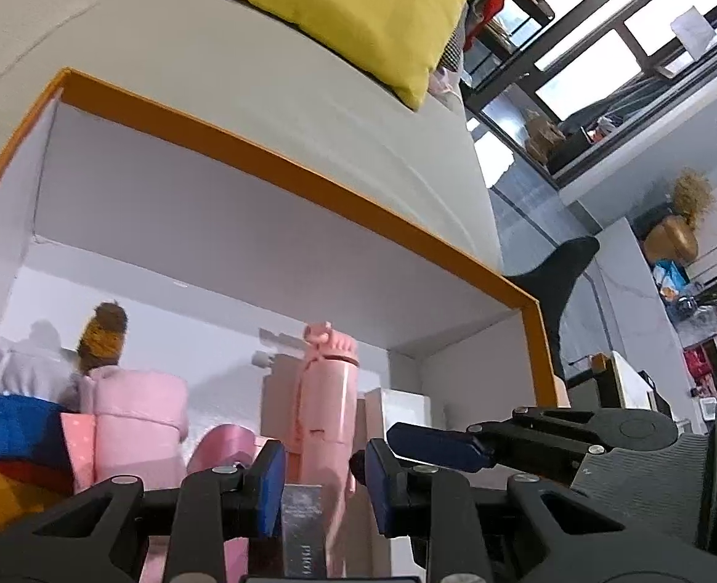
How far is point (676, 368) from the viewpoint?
5.629 ft

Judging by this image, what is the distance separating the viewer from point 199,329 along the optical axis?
26.1 cm

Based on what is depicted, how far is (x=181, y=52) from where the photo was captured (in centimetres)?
40.8

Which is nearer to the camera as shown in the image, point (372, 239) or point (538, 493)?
point (538, 493)

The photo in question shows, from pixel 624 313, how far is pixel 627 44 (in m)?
2.10

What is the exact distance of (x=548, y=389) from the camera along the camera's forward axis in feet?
0.88

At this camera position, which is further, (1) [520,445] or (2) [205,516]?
(1) [520,445]

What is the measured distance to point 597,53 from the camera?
107.02 inches

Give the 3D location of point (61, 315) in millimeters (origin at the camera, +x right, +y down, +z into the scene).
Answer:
(-153, 9, 201)

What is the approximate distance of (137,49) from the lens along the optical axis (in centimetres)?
37.4

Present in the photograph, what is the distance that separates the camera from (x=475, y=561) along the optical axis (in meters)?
0.06

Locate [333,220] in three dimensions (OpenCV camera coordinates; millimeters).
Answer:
(-13, -37, 236)

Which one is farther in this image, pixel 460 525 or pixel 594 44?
pixel 594 44

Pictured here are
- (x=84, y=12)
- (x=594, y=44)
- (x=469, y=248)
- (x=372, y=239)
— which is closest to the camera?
(x=372, y=239)

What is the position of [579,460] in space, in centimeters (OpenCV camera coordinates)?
(9.0, 6.5, 16.0)

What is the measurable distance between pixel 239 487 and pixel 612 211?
112.09 inches

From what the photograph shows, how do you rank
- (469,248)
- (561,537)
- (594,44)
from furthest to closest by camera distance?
(594,44) > (469,248) > (561,537)

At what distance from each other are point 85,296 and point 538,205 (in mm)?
2350

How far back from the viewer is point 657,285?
2026mm

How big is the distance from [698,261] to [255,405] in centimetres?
261.4

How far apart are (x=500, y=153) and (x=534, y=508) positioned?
8.245 feet

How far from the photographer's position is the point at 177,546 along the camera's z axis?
0.06m

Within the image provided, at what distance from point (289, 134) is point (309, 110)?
6.8 centimetres
